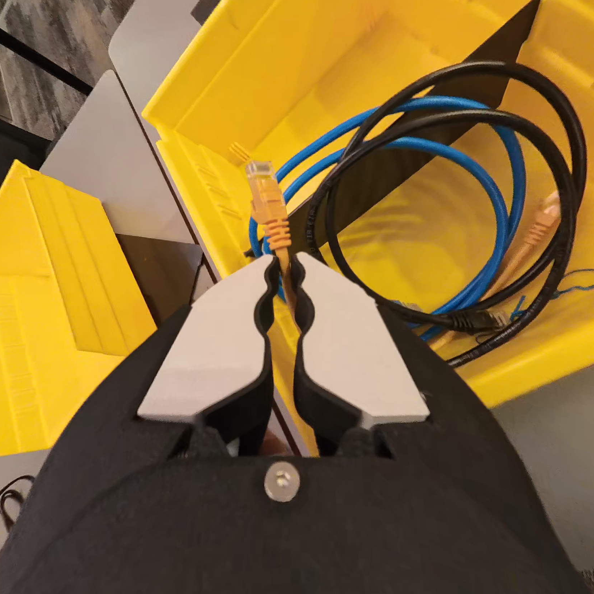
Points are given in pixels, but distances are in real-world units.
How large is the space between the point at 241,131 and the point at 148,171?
191 millimetres

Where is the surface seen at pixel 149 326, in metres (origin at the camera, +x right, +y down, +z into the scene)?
(-0.177, 0.033, 0.340)

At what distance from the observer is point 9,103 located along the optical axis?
2228 millimetres

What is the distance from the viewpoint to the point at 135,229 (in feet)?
1.265

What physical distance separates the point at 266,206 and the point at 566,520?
24.7 cm

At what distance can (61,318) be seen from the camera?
0.455 meters

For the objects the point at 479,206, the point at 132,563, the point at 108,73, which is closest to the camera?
the point at 132,563

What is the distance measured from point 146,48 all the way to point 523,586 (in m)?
0.574

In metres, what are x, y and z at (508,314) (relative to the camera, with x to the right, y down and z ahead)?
(0.135, 0.010, 0.194)

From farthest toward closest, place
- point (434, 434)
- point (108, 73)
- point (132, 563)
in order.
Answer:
1. point (108, 73)
2. point (434, 434)
3. point (132, 563)

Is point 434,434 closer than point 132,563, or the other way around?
point 132,563

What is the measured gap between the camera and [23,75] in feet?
7.056

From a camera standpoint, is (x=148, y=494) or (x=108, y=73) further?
(x=108, y=73)

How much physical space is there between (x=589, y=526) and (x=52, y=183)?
591 mm

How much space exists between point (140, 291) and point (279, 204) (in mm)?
312

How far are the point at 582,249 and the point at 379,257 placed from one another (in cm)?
11.7

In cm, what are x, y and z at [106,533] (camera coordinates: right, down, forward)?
(-2.8, 3.5, 4.4)

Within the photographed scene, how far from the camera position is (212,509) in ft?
0.155

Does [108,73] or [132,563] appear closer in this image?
[132,563]

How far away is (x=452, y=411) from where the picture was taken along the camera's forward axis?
6.7 centimetres

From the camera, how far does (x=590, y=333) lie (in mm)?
142

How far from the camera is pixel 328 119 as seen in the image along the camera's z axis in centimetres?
25.3

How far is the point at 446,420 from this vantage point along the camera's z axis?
0.065 m
